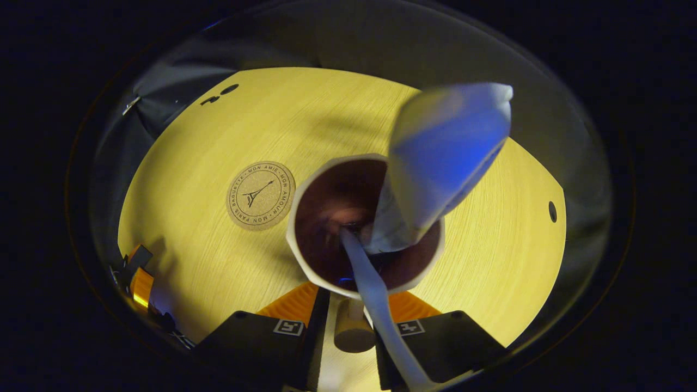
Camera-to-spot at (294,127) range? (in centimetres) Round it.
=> Roughly 22 centimeters.
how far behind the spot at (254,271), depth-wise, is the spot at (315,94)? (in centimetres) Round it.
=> Roughly 9 centimeters.
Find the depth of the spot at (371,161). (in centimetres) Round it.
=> Roughly 9 centimeters.
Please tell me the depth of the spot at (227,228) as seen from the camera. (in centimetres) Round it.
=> Roughly 17 centimeters.
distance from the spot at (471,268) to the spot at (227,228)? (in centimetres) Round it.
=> Roughly 29 centimeters.
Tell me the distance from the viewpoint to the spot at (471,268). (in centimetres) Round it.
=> Roughly 16 centimeters.
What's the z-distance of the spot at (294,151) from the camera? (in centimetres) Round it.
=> Roughly 20 centimeters.
